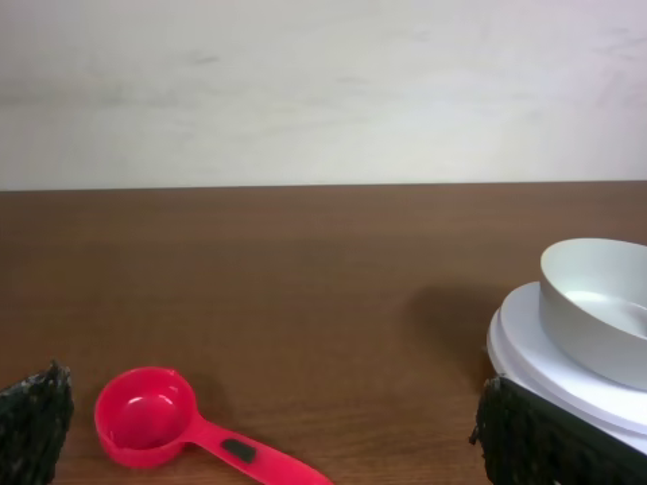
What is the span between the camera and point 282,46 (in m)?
0.54

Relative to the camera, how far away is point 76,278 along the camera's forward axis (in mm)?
404

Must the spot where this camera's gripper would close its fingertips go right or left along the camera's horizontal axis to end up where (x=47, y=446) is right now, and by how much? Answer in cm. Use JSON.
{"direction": "left", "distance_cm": 4.4}

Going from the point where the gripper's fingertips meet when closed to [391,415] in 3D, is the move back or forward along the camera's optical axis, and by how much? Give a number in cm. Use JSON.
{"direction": "forward", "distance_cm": 20.3}

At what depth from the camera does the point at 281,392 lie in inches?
12.08

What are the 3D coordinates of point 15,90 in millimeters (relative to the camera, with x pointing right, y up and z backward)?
(-384, 190, -509)

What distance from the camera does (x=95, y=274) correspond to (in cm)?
41.3

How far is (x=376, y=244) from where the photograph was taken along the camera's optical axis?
19.55 inches

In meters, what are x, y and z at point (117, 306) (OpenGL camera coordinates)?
(-0.183, -0.057, -0.373)

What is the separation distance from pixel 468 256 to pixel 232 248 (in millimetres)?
254

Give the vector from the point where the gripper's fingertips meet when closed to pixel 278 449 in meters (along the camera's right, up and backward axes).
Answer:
(-0.018, -0.094, -0.174)

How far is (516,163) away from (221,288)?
1.580 ft

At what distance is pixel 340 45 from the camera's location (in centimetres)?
54.8

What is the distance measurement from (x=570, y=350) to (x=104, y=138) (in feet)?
1.83

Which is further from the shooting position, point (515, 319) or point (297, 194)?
point (297, 194)

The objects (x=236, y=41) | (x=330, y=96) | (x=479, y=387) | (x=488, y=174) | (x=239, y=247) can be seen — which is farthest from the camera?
(x=488, y=174)

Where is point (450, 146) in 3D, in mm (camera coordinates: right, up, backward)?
(178, 136, -634)

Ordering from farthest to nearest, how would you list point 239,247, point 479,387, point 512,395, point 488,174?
1. point 488,174
2. point 239,247
3. point 479,387
4. point 512,395

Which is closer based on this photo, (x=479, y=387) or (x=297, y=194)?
(x=479, y=387)

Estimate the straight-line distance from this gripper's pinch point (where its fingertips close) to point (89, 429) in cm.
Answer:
23.9

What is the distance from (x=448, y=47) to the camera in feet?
1.87

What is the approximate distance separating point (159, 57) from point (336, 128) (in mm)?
243

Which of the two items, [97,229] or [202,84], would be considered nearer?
[97,229]

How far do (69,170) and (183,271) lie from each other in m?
0.28

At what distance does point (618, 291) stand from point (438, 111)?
0.34m

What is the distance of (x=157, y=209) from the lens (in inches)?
21.24

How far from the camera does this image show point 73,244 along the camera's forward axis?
45.7 cm
